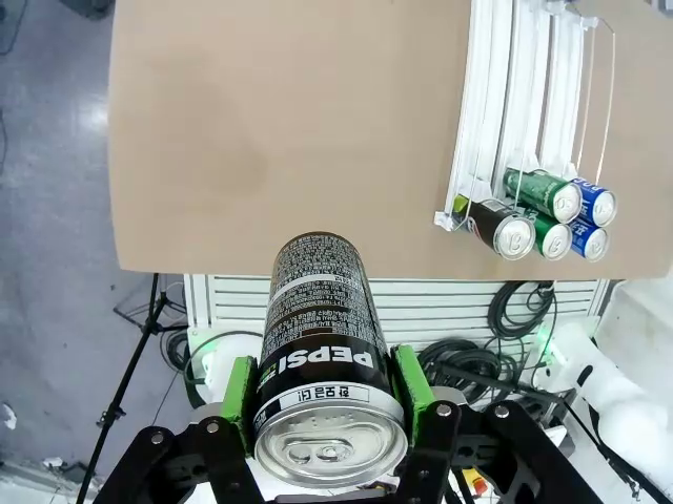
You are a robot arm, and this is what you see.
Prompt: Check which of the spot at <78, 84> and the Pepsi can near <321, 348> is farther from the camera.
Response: the spot at <78, 84>

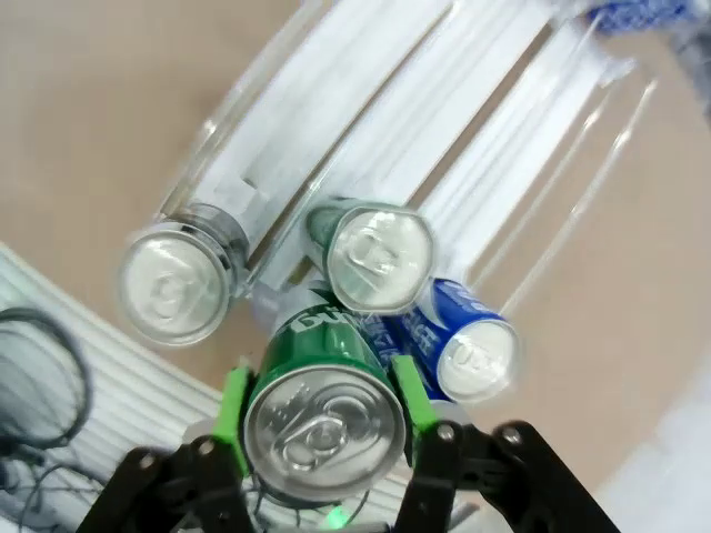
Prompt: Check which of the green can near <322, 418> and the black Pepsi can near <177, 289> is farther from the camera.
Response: the black Pepsi can

